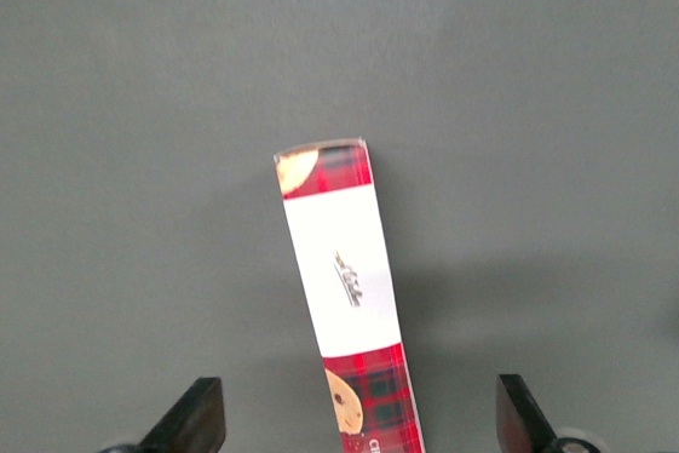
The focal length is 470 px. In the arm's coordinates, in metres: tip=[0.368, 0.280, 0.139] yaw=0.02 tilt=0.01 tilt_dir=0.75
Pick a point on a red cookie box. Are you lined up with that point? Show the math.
Red cookie box: at (356, 331)
Going straight down, the gripper lands at: (362, 320)
Gap right in the image ≈ -0.003 m
Gap up in the image ≈ -0.005 m
Image right, in the arm's axes = (cos(yaw), sin(yaw)) = (cos(0.02), sin(0.02)) = (1.000, 0.020)
Image up, in the arm's axes = (-sin(yaw), cos(yaw)) = (-0.020, 1.000)
Move = gap right · image right + gap up · image up = -0.003 · (1.000, 0.020) + (-0.005) · (-0.020, 1.000) = (-0.003, -0.005) m
Goal = tip + move = (0.368, 0.280) + (-0.003, -0.005) = (0.365, 0.275) m
Length of the move = √((-0.003)² + (-0.005)²) = 0.006 m
Lined up (within 0.02 m)? 0.006 < 0.02, so yes
